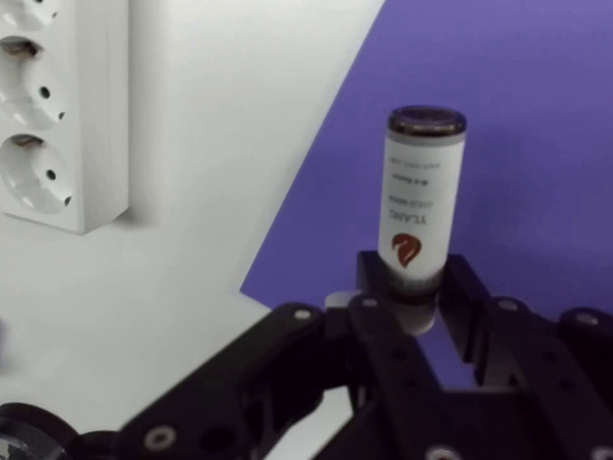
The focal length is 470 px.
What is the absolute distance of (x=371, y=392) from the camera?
94 mm

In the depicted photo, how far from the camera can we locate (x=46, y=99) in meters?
0.23

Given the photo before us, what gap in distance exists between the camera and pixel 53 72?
225mm

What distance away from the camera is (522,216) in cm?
21.8

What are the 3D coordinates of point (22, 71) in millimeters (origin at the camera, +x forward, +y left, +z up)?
(227, 133, 74)

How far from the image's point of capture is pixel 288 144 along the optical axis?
0.767 feet

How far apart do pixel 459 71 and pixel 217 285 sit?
175 mm

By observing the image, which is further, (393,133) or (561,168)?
(561,168)

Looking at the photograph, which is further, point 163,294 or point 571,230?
point 163,294

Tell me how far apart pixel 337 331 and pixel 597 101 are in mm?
155

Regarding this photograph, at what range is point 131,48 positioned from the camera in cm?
23.4

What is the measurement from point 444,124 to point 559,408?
84 mm

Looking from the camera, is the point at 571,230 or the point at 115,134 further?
the point at 115,134

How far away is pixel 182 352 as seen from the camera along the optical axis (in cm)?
30.6

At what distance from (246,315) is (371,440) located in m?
0.20

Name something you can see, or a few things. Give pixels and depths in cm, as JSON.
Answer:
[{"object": "white power strip", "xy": [103, 115], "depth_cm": 23.0}, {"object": "blue mat", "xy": [582, 108], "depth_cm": 19.4}, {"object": "small white bottle", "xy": [425, 186], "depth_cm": 14.2}]

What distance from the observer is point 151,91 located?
9.48 inches

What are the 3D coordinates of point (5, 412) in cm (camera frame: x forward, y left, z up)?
(36.1, 22.5, -13.6)
